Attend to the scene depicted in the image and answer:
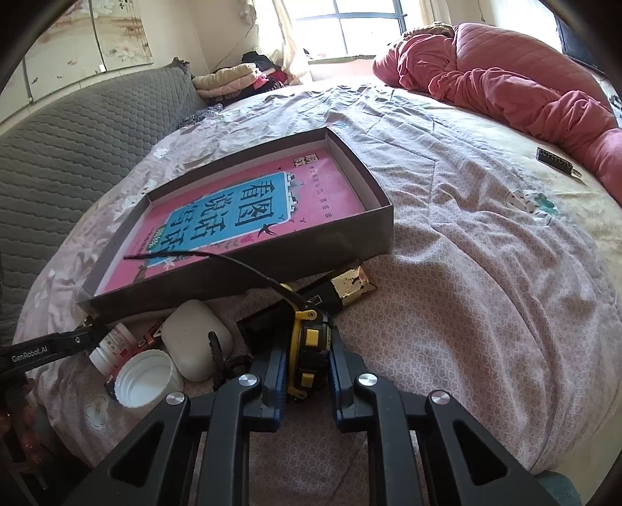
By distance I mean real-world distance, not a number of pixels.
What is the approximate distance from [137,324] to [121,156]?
1033mm

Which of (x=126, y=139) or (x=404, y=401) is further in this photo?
(x=126, y=139)

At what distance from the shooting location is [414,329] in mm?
118

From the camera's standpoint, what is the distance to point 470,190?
7.36 inches

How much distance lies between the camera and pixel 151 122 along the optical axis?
2.886 ft

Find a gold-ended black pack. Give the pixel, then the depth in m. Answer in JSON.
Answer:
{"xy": [348, 290], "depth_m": 0.135}

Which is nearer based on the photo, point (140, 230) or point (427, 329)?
point (427, 329)

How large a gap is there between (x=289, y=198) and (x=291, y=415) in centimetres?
18.5

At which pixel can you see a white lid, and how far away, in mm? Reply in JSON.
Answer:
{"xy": [146, 378], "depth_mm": 122}

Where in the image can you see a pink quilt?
(505, 90)

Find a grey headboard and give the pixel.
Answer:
(70,148)

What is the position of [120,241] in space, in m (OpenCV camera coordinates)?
(-0.250, -0.042, 0.244)

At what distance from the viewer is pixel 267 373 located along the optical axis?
83 mm

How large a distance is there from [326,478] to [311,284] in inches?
4.29

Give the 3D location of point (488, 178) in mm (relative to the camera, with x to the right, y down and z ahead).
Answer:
(183, -96, 178)

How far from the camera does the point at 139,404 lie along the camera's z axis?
96 mm

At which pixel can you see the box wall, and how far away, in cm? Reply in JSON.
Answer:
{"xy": [311, 241], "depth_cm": 13.8}

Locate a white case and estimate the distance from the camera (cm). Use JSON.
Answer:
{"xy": [196, 339], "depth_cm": 13.3}

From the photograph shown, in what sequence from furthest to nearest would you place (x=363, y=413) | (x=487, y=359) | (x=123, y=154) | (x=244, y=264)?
(x=123, y=154)
(x=244, y=264)
(x=487, y=359)
(x=363, y=413)

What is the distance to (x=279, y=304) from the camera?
5.34 inches

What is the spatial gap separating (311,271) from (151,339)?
0.131 metres

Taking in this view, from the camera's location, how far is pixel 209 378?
0.126 metres

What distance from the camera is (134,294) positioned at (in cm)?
15.1
